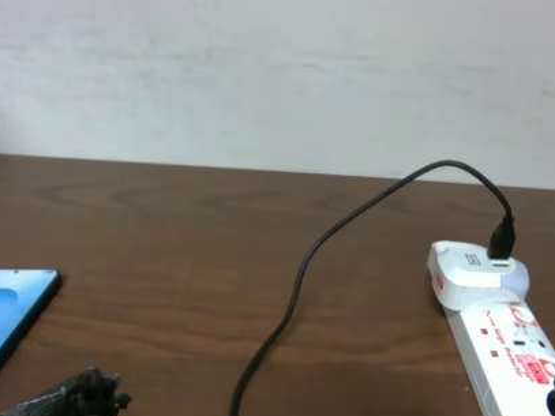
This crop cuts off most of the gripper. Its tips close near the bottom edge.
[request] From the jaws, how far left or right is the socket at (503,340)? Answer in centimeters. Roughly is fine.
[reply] 13 cm right, approximately.
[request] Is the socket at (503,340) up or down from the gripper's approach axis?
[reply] Move the gripper down.
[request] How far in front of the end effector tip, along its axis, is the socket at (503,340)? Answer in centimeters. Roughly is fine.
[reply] 19 cm more.
